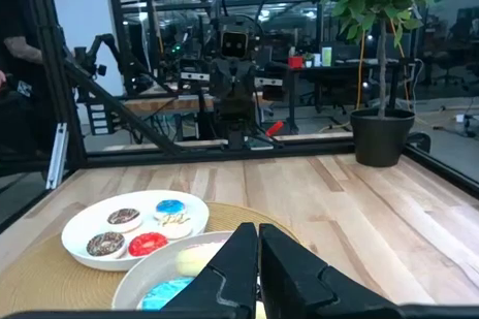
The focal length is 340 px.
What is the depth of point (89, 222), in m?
0.461
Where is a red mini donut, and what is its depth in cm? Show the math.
Location: (148, 242)
Edge pixels: (128, 252), (162, 235)
Span in the image = sqrt((162 - 128)^2 + (252 - 235)^2) = 38 px
Actual span ≈ 4.5 cm
Distance = focal length * actual span / span in the image = 340 * 4.5 / 38 = 40.3 cm
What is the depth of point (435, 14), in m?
3.917
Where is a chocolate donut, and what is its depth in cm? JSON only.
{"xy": [106, 243], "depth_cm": 41.9}
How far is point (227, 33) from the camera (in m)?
0.577
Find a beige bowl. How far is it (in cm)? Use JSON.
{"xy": [155, 269], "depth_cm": 35.2}
